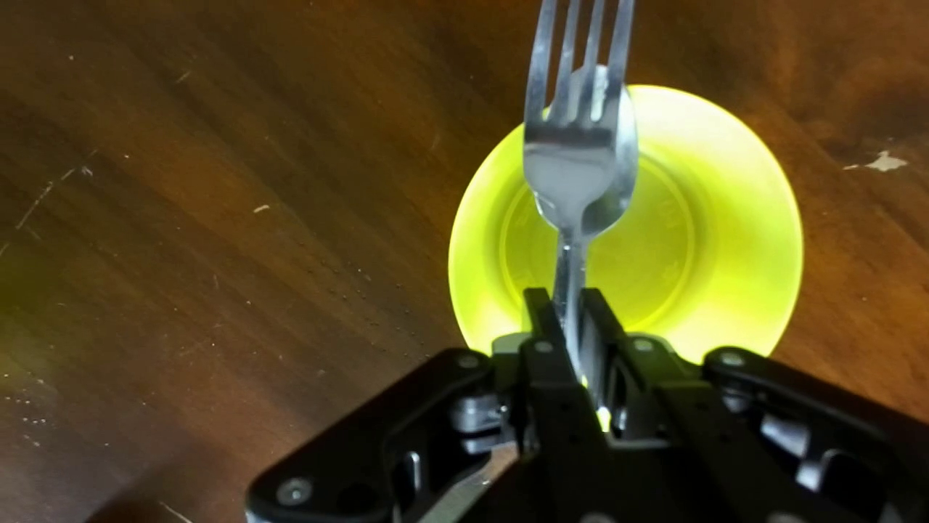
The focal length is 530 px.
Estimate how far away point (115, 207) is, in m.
0.23
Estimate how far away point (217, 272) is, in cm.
23.8
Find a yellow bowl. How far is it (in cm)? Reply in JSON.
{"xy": [694, 264], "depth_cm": 22.8}
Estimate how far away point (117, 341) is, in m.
0.25
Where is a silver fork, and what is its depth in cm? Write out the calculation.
Pixel: (582, 140)
Edge pixels: (532, 188), (632, 188)
Size in the image = 632 − 532 = 100 px
Actual size ≈ 3.3 cm
Distance from the camera = focal length × actual size ÷ size in the image = 530 × 3.3 ÷ 100 = 17.5 cm
